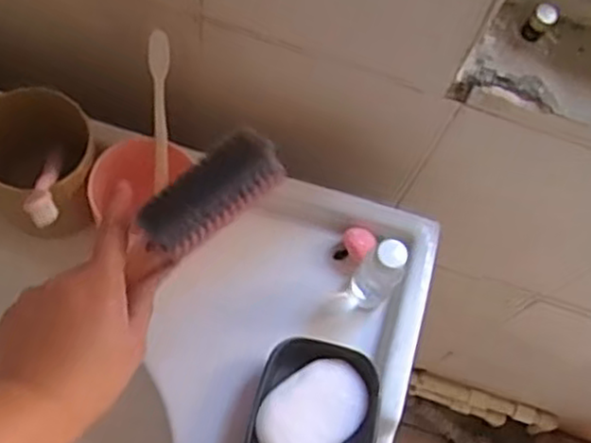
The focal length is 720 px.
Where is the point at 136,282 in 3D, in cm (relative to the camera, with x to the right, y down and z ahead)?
(-9.7, 3.8, 44.1)

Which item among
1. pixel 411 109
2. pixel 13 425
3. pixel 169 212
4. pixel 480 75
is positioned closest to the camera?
pixel 13 425

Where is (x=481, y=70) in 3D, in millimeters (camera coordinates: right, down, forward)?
(131, -107, 510)

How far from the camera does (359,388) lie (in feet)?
1.749

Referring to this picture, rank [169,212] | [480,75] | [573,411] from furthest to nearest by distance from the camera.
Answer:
[573,411], [480,75], [169,212]

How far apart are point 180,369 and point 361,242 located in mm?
173

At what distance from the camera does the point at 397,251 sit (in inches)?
19.88

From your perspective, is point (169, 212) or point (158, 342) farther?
point (158, 342)

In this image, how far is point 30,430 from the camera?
37.0 cm

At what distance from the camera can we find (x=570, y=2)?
1.649 ft

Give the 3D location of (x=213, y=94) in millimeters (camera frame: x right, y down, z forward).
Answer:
(-69, -106, 607)

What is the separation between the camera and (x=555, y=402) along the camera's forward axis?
1262 mm

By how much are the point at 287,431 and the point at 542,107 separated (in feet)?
0.967

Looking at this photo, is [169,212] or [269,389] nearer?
[169,212]

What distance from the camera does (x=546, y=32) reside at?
0.520m

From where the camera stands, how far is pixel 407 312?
1.831ft

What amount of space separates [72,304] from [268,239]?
0.207m

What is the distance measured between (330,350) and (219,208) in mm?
163

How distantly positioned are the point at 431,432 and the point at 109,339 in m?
1.001

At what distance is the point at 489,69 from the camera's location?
511 mm

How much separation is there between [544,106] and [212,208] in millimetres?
248

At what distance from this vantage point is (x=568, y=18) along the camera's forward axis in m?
0.508

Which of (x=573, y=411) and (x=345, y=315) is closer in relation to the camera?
(x=345, y=315)
